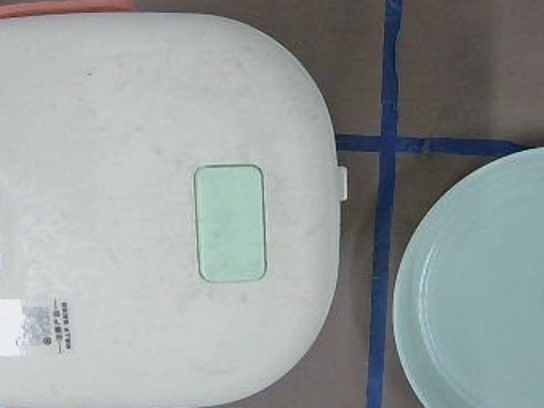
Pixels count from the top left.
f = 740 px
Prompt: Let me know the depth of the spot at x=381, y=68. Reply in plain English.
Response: 17.6 inches from the camera.

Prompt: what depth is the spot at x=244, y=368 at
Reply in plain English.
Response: Depth: 11.6 inches.

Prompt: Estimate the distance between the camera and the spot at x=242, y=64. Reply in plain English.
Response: Estimated at 11.0 inches.

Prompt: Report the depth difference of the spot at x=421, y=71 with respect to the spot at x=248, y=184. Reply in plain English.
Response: The spot at x=421, y=71 sits 6.5 inches further back.

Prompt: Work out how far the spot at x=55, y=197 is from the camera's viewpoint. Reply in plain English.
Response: It's roughly 11.2 inches from the lens.

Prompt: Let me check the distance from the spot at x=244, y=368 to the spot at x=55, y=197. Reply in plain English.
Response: It's about 3.8 inches.

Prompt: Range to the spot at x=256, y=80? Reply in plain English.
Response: About 11.0 inches.

